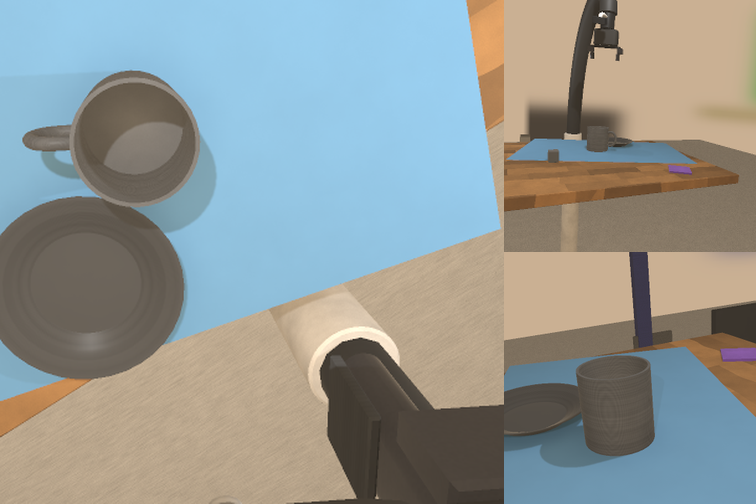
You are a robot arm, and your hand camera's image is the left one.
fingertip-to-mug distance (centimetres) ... 36
